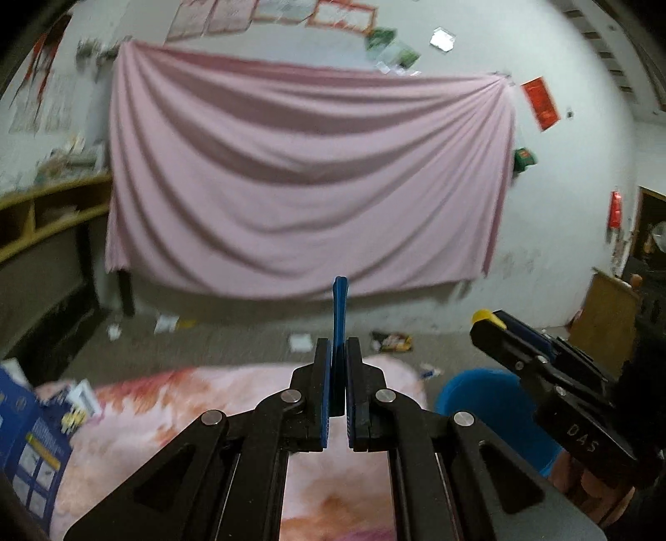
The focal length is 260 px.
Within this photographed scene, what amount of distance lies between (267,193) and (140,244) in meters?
0.567

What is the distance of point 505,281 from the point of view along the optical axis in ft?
4.393

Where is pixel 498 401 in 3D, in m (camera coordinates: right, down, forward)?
(0.341, 0.250, 0.406)

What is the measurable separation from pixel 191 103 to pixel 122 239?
61.5 cm

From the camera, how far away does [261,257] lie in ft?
3.133

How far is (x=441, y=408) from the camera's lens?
0.336 m

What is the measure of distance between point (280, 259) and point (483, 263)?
96.1cm

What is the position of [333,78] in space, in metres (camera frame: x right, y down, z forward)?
(-0.002, -0.774, 0.754)

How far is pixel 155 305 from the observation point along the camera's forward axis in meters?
1.046

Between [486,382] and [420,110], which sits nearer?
[486,382]

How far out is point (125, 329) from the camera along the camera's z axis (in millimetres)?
902

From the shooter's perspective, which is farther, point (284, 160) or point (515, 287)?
point (515, 287)

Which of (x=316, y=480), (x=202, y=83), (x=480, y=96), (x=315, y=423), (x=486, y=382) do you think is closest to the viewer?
(x=315, y=423)

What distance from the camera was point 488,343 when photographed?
0.129 meters

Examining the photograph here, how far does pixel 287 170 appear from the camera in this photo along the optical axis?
2.890 ft

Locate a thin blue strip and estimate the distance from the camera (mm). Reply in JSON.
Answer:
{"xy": [339, 308], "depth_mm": 135}

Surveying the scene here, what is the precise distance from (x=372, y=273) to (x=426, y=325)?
20.98 inches

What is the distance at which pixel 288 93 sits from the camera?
75.1 centimetres
